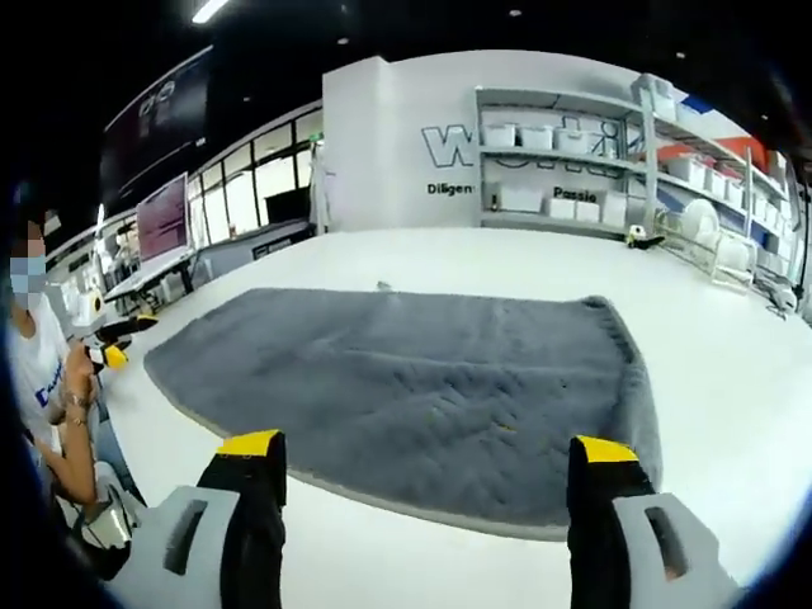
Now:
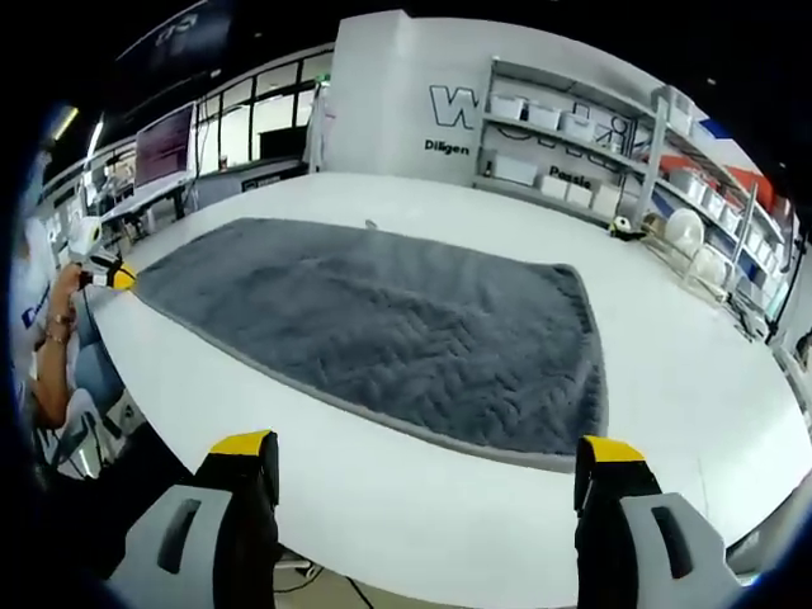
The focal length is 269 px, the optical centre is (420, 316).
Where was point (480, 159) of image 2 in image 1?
[484, 194]
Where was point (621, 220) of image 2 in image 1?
[635, 228]
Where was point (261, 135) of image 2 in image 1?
[267, 199]
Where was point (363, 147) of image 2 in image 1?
[368, 201]
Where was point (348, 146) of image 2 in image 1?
[353, 202]
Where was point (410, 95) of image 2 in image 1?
[404, 142]
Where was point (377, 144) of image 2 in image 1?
[381, 196]
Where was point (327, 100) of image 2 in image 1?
[325, 158]
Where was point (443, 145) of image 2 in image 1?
[445, 186]
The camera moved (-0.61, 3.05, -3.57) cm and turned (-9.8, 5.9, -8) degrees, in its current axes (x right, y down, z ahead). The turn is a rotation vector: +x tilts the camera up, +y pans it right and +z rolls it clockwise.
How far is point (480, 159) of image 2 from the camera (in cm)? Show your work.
Match in image 1: (484, 194)
Lens distortion: too large to triangulate
Depth ≈ 225.3 cm
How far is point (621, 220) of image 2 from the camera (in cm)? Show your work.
Match in image 1: (635, 228)
Lens distortion: too large to triangulate
Depth ≈ 84.0 cm
